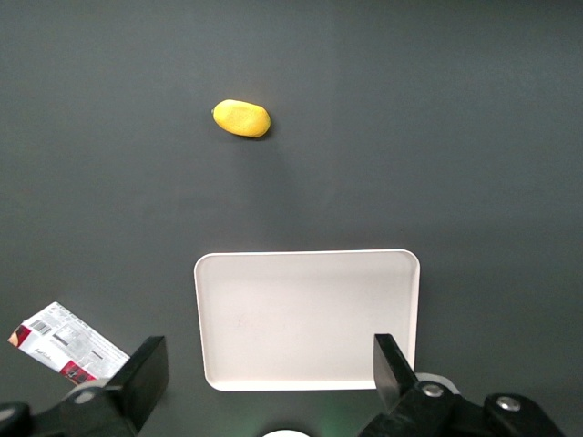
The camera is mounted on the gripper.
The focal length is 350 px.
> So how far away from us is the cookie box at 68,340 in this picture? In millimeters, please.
The depth is 583 millimeters.
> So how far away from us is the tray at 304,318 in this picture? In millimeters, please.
The depth is 619 millimeters.
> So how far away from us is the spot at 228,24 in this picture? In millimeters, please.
The depth is 519 millimeters.
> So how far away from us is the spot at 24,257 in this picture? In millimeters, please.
The depth is 606 millimeters.
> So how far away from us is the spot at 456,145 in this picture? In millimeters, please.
The depth is 552 millimeters.
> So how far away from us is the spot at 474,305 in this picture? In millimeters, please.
The depth is 610 millimeters.
